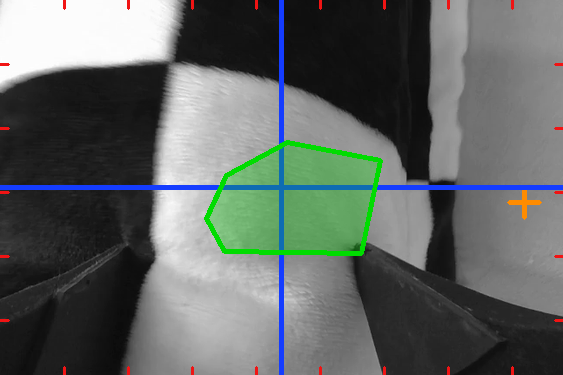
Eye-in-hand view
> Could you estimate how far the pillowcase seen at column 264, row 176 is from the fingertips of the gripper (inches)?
approx. 1.6 inches
